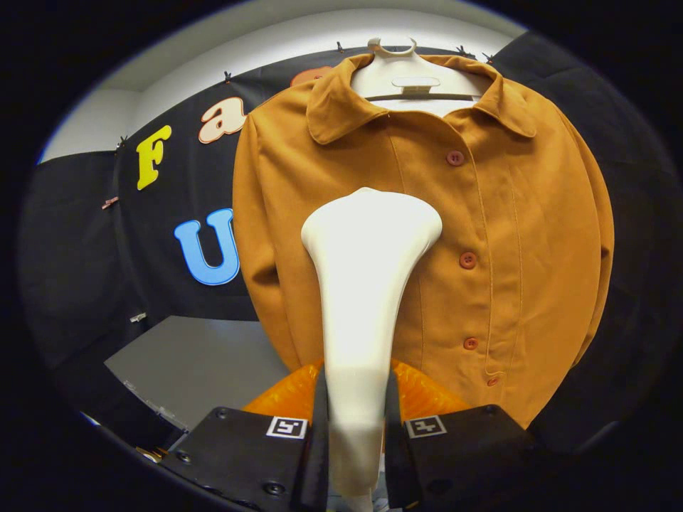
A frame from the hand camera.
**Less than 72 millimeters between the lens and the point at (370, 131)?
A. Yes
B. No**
B

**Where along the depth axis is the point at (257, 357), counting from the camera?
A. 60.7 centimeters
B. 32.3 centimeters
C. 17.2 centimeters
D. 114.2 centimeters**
B

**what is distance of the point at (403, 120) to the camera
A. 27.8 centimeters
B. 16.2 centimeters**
B

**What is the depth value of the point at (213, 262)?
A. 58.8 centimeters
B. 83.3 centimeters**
B

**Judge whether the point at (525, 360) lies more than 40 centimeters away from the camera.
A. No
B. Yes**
A

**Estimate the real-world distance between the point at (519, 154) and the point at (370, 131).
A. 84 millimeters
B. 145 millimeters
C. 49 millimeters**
B

